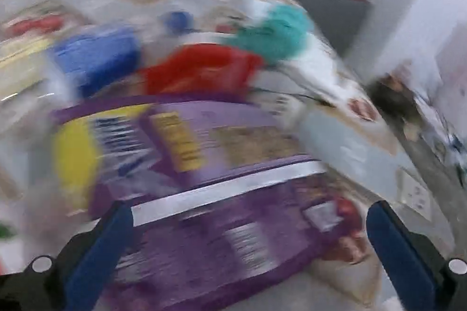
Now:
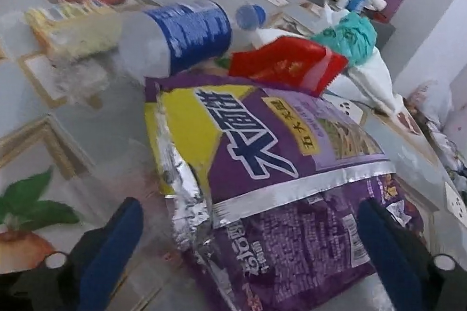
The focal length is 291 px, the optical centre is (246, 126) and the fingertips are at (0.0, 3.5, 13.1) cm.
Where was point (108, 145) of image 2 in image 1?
[35, 170]
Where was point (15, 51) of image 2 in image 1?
out of view
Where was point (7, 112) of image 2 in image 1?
out of view
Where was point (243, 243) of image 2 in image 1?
[127, 253]
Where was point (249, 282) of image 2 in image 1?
[132, 288]
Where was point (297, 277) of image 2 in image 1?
[182, 286]
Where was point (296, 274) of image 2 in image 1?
[180, 282]
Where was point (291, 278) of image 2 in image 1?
[175, 286]
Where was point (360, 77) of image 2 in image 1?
[292, 71]
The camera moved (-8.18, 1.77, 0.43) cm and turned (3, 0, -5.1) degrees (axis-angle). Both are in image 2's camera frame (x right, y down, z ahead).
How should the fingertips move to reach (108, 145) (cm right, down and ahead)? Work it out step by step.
Match in image 1: (35, 170)
Lens distortion: too large to triangulate
Depth ≈ 18.8 cm
Right of the camera ≈ -9.8 cm
Down from the camera ≈ 1.4 cm
Offset = (right, down, depth) − fingertips = (-9.8, 1.4, 18.8) − (0.0, 3.5, 13.1) = (-9.8, -2.1, 5.7) cm
Is that point where the fingertips would close? no
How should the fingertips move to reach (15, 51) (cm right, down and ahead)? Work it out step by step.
Match in image 1: out of view, so can't triangulate
Depth ≈ 19.9 cm
Right of the camera ≈ -21.4 cm
Down from the camera ≈ -7.0 cm
Offset = (right, down, depth) − fingertips = (-21.4, -7.0, 19.9) − (0.0, 3.5, 13.1) = (-21.4, -10.5, 6.8) cm
Is that point where the fingertips would close? no
